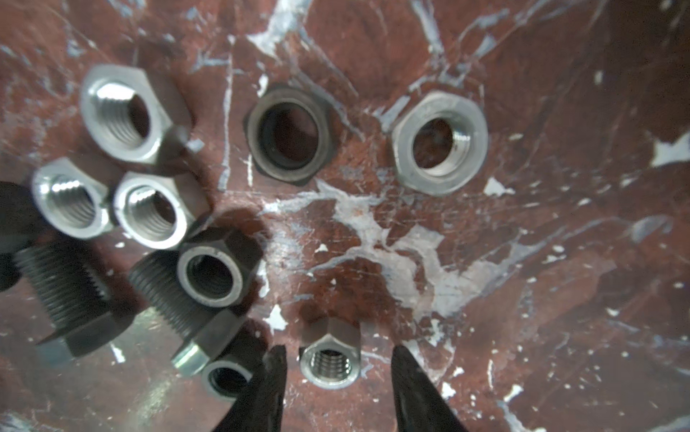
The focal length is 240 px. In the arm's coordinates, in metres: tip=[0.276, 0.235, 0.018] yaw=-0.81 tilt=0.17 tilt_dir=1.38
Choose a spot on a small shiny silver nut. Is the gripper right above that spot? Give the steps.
Small shiny silver nut: at (439, 180)
Where the gripper would land: (335, 344)
Gap right in the image ≈ 0.030 m
Gap up in the image ≈ 0.065 m
Image right, in the arm's axes = (cos(yaw), sin(yaw)) = (cos(-0.81), sin(-0.81)) = (0.689, -0.724)
Image up, in the arm's axes = (-sin(yaw), cos(yaw)) = (0.724, 0.689)
Move = gap right * image right + gap up * image up = 0.030 * (0.689, -0.724) + 0.065 * (0.724, 0.689) = (0.068, 0.023) m
New position = tip + move = (0.276, 0.235) + (0.068, 0.023) = (0.344, 0.258) m
Distance to move = sqrt(0.068^2 + 0.023^2) = 0.072 m
Lined up (within 0.02 m)? 0.072 >= 0.02, so no
